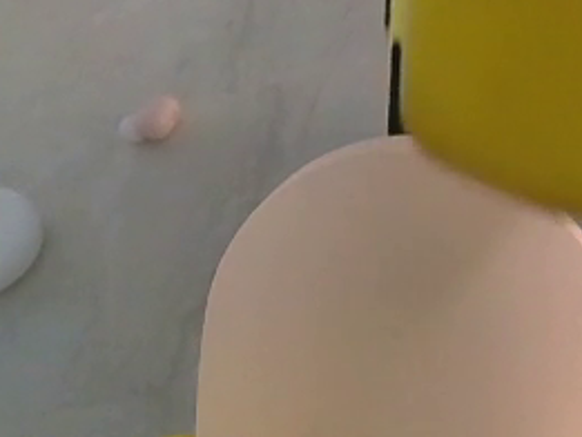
> In this picture, how far from the camera is the spot at (101,297)?
The camera is 0.354m from the spot at (101,297).
> How far is the tiny pink plastic earbud near (152,119) to the spot at (556,244)?
approx 0.330m
> Compute the depth of the tiny pink plastic earbud near (152,119) in camera coordinates.
About 0.394m.
